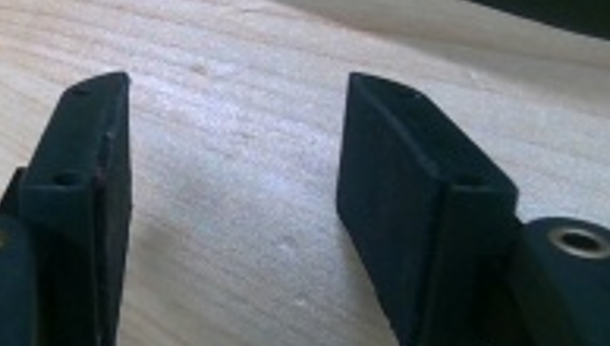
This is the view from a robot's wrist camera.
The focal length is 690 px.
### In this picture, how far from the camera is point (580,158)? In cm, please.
11.7 cm

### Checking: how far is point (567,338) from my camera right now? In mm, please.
63 mm

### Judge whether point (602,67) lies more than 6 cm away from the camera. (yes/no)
yes

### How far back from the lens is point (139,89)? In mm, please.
125 mm

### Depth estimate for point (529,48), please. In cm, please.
12.6 cm

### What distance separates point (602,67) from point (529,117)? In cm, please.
1.6 cm

